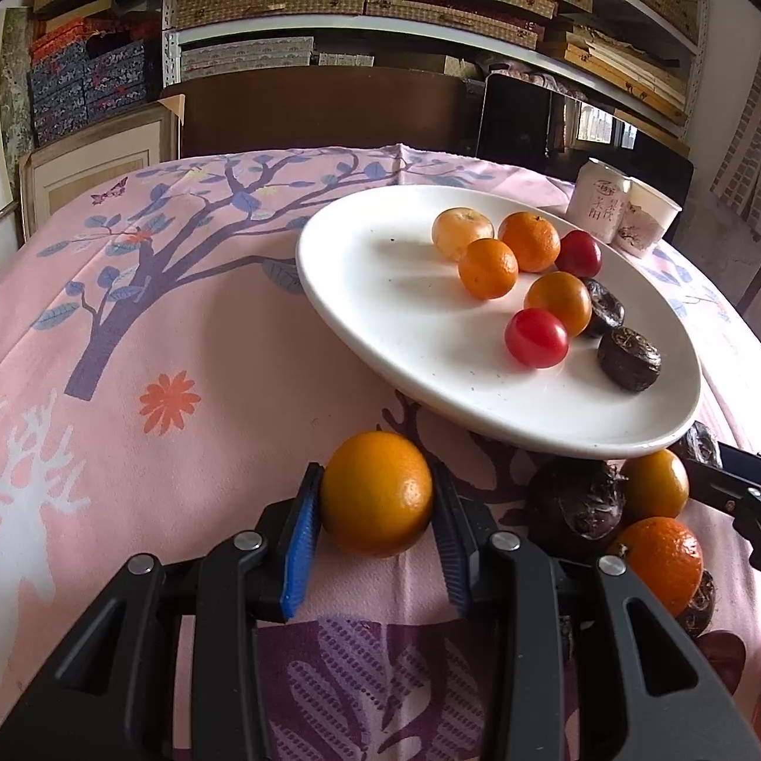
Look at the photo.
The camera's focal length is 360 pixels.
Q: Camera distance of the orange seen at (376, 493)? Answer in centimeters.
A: 10cm
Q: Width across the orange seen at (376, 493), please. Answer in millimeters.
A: 34mm
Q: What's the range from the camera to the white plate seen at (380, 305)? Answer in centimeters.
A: 19cm
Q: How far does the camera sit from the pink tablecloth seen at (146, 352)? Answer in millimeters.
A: 162mm
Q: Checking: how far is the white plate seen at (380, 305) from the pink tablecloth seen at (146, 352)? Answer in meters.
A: 0.13m
